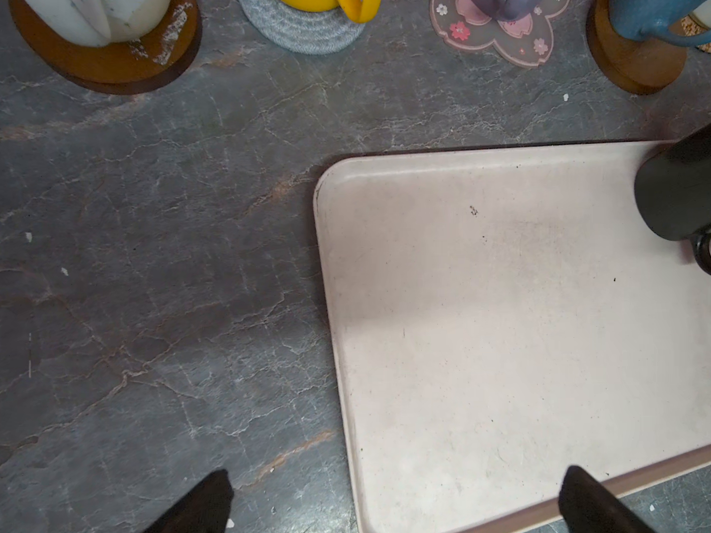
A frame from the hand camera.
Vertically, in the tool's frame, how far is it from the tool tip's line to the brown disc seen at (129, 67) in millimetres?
up 115 millimetres
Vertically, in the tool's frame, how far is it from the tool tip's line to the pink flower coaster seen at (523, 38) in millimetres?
up 147 millimetres
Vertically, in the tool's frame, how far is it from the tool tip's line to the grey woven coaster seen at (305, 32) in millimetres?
up 142 millimetres
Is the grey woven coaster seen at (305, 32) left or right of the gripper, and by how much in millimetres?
left 70 millimetres
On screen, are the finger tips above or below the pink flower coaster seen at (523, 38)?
below
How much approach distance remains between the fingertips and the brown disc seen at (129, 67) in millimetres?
about 204 millimetres
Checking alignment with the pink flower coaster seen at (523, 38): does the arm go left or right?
right
